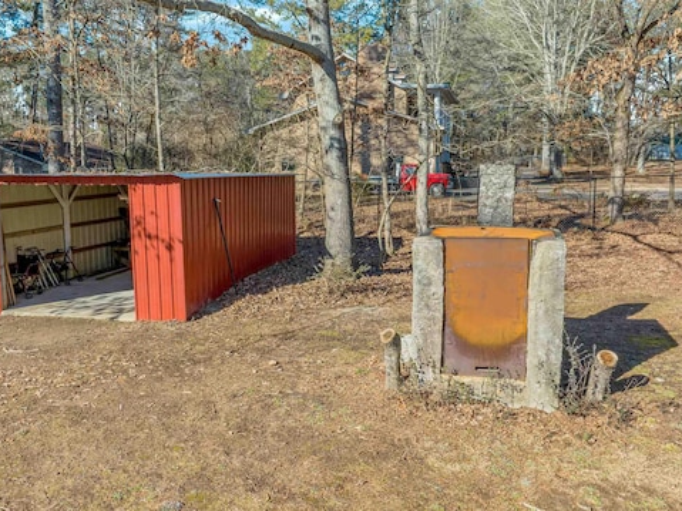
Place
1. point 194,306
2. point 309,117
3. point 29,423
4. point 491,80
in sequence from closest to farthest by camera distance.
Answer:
point 29,423 < point 194,306 < point 309,117 < point 491,80

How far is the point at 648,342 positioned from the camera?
22.8 ft

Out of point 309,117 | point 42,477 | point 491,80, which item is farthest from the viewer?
point 491,80

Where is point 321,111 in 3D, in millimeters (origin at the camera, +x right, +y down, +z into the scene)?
(-384, -2717, 11050)

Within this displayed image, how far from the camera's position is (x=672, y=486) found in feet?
13.4

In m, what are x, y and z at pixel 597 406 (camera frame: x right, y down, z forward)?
(2.18, 1.29, 5.11)

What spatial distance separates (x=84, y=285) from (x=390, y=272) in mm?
6130

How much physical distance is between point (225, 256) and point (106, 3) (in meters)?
6.83

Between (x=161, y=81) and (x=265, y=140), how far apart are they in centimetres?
469

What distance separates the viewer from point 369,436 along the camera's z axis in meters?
4.78

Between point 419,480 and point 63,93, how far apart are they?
19251 millimetres

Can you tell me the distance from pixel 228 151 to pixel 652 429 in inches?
678

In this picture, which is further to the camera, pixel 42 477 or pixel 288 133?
pixel 288 133

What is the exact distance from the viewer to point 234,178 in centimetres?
1065

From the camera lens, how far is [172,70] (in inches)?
947

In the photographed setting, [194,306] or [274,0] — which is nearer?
[194,306]

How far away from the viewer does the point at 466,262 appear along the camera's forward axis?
5.20 meters

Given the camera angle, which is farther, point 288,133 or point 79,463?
point 288,133

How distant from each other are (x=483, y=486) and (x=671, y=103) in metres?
6.90

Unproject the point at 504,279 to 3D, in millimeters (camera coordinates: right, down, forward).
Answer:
(1414, 210, 5156)

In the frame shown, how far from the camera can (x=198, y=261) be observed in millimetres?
8935

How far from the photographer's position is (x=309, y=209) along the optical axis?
69.2ft

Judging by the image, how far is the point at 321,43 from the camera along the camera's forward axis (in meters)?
10.8
